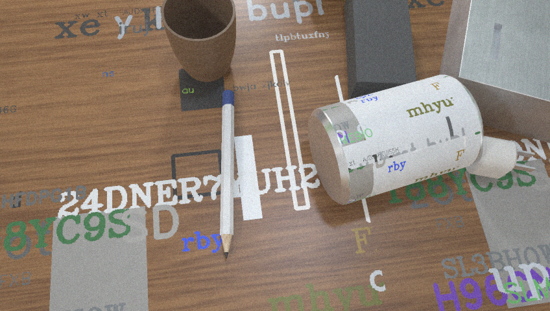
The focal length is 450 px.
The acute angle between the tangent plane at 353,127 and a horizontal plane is 5°.
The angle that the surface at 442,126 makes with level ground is 22°.
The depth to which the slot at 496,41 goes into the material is 0.5 centimetres.
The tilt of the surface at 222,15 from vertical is 4°.
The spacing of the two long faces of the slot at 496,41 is 0.6 centimetres.
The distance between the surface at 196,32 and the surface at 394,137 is 20.1 centimetres.
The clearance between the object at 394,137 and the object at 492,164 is 0.8 centimetres.
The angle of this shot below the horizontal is 67°.
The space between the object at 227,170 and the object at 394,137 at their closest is 6.1 centimetres.
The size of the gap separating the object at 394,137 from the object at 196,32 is 8.5 centimetres.
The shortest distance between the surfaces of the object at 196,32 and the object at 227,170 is 1.4 centimetres.
